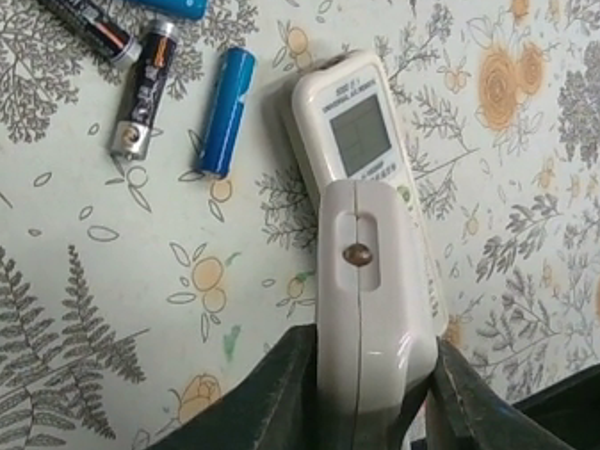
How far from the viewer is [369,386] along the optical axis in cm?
10.8

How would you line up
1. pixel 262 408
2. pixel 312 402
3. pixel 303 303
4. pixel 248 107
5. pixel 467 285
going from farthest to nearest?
pixel 467 285 → pixel 303 303 → pixel 248 107 → pixel 312 402 → pixel 262 408

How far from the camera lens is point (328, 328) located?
11.1 centimetres

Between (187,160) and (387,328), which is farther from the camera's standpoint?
(187,160)

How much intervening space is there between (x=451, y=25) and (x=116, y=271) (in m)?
0.210

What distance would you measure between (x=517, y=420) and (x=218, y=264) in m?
0.166

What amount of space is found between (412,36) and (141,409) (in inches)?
7.84

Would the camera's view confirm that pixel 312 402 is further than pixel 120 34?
No

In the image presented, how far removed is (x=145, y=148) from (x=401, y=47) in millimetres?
146

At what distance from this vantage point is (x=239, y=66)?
237 mm

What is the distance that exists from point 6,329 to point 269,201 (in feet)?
0.333

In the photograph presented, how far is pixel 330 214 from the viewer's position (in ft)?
0.407

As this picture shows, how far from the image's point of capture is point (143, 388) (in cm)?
22.6

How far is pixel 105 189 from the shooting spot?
0.215m

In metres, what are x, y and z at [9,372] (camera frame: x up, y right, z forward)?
(-0.040, -0.078, 0.197)

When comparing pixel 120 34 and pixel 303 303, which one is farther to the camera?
pixel 303 303

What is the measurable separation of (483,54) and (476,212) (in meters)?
0.083

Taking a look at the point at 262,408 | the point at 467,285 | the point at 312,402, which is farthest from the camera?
the point at 467,285

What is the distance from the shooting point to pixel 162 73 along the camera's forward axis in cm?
21.7

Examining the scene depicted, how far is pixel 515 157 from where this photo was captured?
39.3 cm

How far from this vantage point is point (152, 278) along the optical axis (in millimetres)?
228

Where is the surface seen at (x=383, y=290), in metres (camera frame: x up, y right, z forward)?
(-0.011, 0.014, 0.113)

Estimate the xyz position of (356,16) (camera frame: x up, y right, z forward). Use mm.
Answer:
(85, 24, 291)
